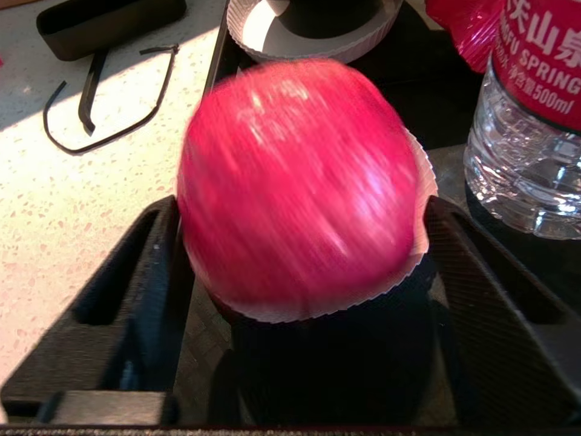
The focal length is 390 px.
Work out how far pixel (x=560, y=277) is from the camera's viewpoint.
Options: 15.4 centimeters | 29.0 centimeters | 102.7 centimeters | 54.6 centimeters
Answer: 15.4 centimeters
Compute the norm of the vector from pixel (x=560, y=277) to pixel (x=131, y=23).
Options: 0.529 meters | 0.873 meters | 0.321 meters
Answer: 0.321 meters
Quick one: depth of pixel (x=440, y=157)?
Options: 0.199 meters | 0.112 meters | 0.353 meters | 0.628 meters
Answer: 0.199 meters
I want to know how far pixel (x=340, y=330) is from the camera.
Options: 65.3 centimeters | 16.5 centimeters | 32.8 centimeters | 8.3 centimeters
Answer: 16.5 centimeters
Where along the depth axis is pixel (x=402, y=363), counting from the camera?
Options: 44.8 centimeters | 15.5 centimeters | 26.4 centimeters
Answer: 15.5 centimeters
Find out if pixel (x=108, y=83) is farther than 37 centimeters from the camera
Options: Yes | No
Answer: No
